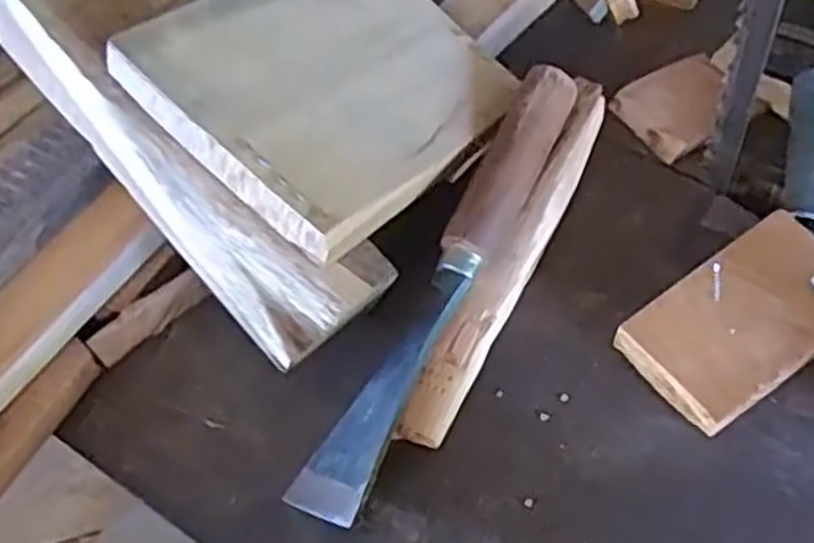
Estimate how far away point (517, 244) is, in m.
0.441
